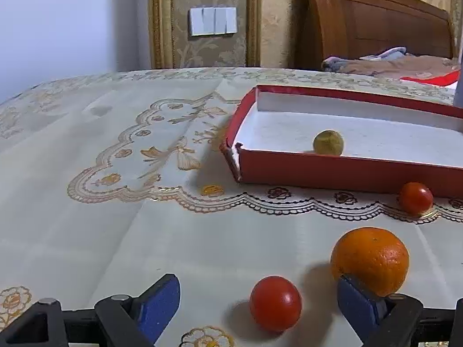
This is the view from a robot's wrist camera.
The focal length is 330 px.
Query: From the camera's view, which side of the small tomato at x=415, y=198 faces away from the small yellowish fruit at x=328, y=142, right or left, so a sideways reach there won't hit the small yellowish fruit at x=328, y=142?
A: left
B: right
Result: B
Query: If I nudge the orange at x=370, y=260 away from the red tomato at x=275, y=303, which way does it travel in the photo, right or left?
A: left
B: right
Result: B
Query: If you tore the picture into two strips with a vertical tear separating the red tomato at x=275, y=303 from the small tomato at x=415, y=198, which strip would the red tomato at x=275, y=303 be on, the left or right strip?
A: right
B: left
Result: B
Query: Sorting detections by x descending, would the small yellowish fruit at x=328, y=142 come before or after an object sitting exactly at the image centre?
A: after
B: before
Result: B
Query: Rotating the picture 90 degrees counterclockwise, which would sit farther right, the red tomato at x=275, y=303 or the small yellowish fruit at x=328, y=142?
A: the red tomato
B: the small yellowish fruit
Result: A
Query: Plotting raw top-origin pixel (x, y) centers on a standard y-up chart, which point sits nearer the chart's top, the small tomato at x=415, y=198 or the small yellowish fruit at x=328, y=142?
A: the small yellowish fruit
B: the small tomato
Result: B
